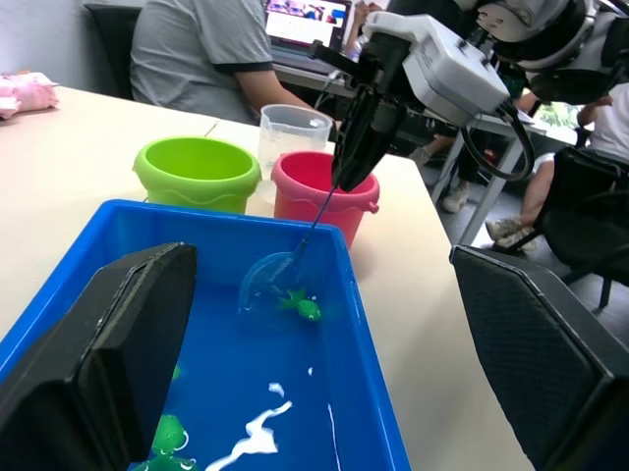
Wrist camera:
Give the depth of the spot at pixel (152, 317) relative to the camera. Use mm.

Somewhere near 68 mm.

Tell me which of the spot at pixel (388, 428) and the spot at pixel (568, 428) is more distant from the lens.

The spot at pixel (388, 428) sits farther back.

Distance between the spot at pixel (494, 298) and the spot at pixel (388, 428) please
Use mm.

approx 127 mm

